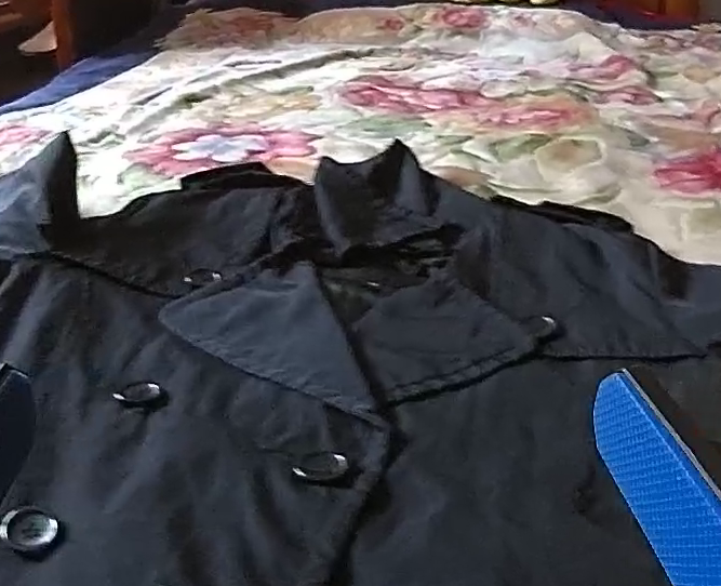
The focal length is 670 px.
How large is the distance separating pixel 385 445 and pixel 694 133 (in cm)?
59.4

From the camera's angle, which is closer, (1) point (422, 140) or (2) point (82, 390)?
(2) point (82, 390)

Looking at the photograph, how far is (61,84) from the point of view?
1009 millimetres

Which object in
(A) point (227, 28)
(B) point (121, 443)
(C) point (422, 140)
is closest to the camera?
(B) point (121, 443)

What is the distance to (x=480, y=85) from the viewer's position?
96.8 centimetres

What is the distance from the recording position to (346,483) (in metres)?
0.260

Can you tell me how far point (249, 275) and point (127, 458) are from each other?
0.557 ft

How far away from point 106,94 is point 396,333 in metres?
0.782

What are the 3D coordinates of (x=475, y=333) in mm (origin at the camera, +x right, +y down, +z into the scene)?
(61, 23, 355)

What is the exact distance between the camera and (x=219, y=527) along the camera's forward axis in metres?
0.234

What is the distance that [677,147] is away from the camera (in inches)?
25.20

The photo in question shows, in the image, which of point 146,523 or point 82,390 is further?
point 82,390

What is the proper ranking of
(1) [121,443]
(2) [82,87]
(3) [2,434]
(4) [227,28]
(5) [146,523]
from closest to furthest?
(3) [2,434], (5) [146,523], (1) [121,443], (2) [82,87], (4) [227,28]

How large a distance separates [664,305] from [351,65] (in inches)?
34.25

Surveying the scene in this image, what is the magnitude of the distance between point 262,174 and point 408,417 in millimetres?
283

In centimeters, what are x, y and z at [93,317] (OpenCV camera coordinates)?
(-15.1, 1.7, 36.0)

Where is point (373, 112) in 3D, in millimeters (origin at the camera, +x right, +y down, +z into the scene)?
(17, -223, 808)

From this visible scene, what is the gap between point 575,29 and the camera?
1.272m

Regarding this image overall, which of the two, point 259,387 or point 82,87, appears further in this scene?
point 82,87

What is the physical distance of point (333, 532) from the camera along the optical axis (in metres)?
0.235

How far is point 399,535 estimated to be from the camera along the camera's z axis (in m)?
0.236

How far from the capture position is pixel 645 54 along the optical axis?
1.140 m

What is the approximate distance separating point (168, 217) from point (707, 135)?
0.582 metres
